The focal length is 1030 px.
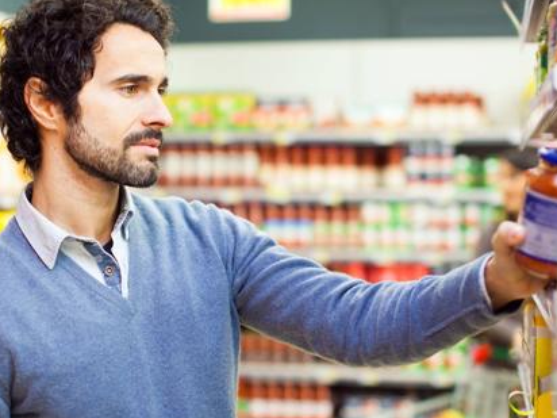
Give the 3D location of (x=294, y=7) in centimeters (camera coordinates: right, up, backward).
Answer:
(12, 152, -775)

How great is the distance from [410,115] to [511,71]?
89 cm

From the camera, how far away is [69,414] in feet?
6.01

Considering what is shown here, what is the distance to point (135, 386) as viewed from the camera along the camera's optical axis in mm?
1876

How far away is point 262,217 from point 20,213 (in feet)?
15.2

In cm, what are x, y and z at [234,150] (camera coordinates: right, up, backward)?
(-28, 38, -664)

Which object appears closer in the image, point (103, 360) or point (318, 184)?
point (103, 360)

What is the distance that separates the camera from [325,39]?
773 cm

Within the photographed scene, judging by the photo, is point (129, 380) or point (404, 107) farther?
point (404, 107)

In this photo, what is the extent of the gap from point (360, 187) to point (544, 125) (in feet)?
14.6

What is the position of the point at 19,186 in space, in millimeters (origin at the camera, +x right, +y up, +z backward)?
(-1160, 103, -4568)

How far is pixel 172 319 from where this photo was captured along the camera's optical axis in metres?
1.98

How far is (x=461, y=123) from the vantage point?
6365 millimetres

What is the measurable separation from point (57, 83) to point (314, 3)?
5875mm

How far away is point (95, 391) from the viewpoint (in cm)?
185

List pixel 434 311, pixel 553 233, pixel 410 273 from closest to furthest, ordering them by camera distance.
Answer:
1. pixel 553 233
2. pixel 434 311
3. pixel 410 273

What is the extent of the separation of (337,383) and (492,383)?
180cm

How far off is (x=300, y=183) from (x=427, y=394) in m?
1.59

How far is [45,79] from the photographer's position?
2070mm

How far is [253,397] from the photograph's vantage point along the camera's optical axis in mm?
6614

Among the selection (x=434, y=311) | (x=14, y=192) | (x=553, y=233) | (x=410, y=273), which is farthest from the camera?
(x=410, y=273)

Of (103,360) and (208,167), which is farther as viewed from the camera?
(208,167)

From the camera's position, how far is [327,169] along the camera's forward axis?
6.54 metres
